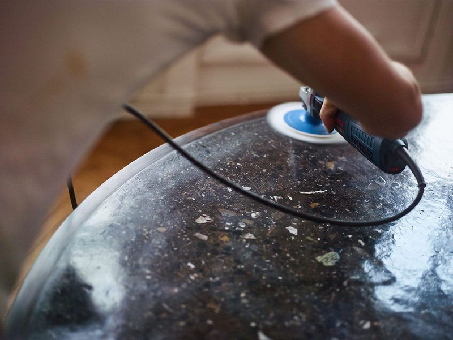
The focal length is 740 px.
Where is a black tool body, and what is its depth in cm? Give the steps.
Position in the image: (364, 140)
Endpoints: (310, 100), (404, 168)
Apparent size = √((404 − 310)² + (168 − 100)²) = 116 px
Real size ≈ 22.2 cm
Depth = focal length × real size / apparent size = 740 × 22.2 / 116 = 141.6 cm
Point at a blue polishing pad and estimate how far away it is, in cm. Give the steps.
Position in the image: (304, 122)
Endpoints: (285, 114), (334, 133)
Apparent size = √((334 − 285)² + (133 − 114)²) = 53 px
Real size ≈ 11.4 cm
Depth = focal length × real size / apparent size = 740 × 11.4 / 53 = 159.2 cm
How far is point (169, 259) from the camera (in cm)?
121.0
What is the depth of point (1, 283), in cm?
110.2
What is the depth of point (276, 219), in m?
1.304
